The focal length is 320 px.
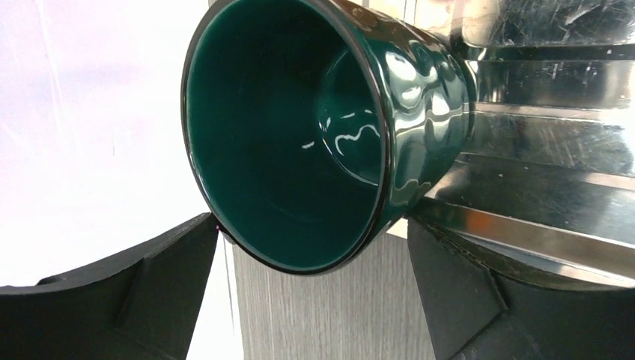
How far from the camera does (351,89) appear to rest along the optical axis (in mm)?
154

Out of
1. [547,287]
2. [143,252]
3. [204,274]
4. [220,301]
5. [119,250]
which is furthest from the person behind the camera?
[220,301]

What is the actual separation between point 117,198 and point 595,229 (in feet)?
0.884

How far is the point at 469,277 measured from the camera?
0.089m

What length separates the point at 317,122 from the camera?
0.161 metres

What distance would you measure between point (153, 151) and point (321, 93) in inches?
5.98

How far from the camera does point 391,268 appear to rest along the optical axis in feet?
0.610

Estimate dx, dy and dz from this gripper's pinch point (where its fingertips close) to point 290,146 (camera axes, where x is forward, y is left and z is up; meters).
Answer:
(0.004, 0.010, 0.035)

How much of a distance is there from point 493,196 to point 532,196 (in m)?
0.014

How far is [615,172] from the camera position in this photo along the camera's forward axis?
0.385 ft

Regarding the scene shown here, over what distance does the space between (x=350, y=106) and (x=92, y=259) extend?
20.3 centimetres

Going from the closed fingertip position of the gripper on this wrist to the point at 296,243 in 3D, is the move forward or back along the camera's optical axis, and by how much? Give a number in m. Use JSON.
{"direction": "back", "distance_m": 0.028}

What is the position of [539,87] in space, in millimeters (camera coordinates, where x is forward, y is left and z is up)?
(124, -86, 37)

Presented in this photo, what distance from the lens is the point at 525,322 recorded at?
6.6 centimetres

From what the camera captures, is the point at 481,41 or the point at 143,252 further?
the point at 481,41

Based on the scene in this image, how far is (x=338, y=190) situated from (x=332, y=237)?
3.5 centimetres

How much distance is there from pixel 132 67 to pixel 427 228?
0.712ft

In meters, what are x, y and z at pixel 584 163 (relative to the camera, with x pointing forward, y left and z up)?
(0.122, -0.102, 0.007)

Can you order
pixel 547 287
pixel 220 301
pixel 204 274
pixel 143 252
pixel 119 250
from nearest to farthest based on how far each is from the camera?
pixel 547 287
pixel 143 252
pixel 204 274
pixel 119 250
pixel 220 301

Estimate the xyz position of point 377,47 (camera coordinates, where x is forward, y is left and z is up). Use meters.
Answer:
(0.080, -0.015, 0.034)

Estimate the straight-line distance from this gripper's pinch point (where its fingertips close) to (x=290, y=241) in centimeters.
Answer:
2.8

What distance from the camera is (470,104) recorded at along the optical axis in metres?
0.140

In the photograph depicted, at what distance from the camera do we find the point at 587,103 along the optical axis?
0.384ft

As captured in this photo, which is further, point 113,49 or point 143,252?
point 113,49

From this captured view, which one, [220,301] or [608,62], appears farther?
[220,301]

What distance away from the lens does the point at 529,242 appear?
0.137 m

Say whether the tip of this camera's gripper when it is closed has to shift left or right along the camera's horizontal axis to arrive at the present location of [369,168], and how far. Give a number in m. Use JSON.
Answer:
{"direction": "right", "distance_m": 0.028}
